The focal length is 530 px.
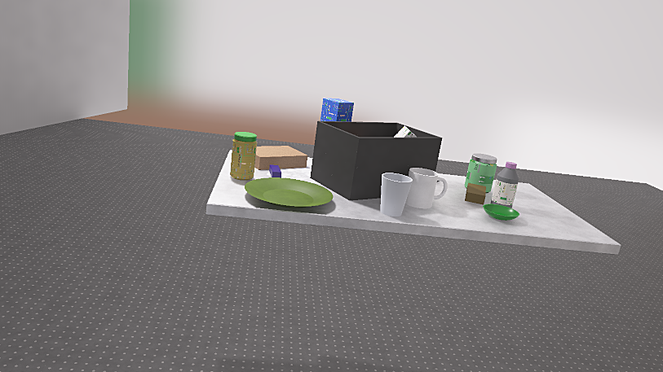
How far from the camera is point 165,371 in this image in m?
2.011

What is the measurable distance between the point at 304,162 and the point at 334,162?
22.2 cm

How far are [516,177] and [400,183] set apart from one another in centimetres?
41.0

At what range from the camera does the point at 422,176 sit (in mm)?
1385

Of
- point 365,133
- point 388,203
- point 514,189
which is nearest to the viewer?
point 388,203

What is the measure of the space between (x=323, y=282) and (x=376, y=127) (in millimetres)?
1480

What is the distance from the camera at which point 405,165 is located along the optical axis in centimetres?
146.3

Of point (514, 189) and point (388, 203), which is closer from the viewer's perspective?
point (388, 203)

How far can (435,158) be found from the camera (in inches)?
59.84

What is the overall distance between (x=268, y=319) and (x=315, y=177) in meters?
1.170

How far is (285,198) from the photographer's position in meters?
1.326

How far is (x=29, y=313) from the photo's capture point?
7.365 ft

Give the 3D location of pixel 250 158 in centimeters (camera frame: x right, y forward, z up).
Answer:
(-21.7, 141.7, 7.5)

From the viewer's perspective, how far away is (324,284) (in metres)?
2.873

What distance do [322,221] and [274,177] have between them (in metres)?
0.287

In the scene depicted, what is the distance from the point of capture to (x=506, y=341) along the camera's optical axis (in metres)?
2.567

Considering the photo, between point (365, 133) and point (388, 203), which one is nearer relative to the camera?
point (388, 203)

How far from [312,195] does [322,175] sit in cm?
13.4

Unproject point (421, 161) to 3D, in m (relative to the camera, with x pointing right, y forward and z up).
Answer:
(0.254, 1.492, 0.069)

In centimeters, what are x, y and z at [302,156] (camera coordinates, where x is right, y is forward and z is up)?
(-8.8, 162.7, 9.1)

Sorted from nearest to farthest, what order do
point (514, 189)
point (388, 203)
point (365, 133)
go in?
point (388, 203), point (514, 189), point (365, 133)

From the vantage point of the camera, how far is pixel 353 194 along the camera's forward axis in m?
1.390
